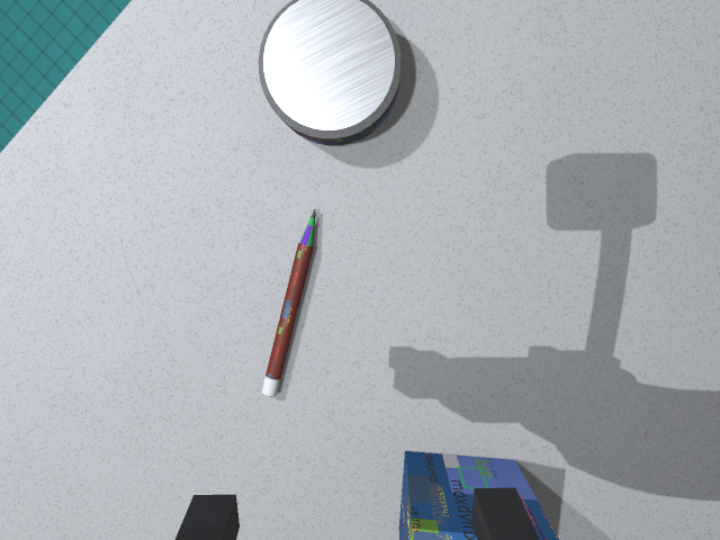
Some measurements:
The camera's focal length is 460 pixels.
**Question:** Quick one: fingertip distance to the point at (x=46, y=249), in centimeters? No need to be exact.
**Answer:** Roughly 30 cm.

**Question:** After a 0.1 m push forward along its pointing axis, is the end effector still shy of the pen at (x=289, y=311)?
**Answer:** Yes.

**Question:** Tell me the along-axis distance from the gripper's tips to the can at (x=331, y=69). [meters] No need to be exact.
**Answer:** Roughly 0.18 m.

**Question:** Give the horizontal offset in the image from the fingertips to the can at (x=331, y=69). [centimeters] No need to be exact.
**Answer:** 1 cm to the left.

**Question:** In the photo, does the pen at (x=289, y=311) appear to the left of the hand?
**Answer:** Yes.

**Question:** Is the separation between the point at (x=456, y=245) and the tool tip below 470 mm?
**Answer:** Yes.

